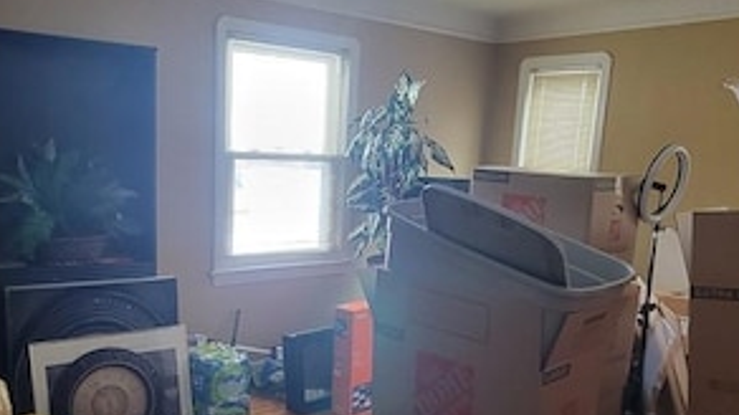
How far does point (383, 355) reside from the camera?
2.34m

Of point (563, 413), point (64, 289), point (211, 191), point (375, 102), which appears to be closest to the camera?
point (563, 413)

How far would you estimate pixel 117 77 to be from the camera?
3.28 metres

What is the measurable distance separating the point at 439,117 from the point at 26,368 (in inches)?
127

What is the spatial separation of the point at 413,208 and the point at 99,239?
5.34ft

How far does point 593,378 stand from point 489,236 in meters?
0.60

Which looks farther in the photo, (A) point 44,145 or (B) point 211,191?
(B) point 211,191

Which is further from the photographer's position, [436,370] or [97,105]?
[97,105]

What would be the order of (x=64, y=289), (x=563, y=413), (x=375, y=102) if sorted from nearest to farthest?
(x=563, y=413), (x=64, y=289), (x=375, y=102)

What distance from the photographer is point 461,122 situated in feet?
16.6

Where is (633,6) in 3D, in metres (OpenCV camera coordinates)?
(1.64, -1.23, 4.32)

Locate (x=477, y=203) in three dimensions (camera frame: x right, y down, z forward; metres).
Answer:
(0.33, 0.00, 2.04)

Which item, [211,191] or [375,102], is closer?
[211,191]

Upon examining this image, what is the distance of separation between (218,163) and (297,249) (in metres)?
0.81

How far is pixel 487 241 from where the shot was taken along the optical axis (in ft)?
6.72

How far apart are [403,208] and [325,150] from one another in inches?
64.8

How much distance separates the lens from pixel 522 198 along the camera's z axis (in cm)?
264

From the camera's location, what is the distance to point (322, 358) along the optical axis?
12.0ft

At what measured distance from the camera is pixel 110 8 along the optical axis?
333 cm

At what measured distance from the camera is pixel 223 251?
12.6 feet

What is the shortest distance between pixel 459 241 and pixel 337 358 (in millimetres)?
1699

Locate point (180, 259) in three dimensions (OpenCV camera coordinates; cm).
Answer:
(-109, 31, 365)

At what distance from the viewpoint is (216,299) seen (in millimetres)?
3814
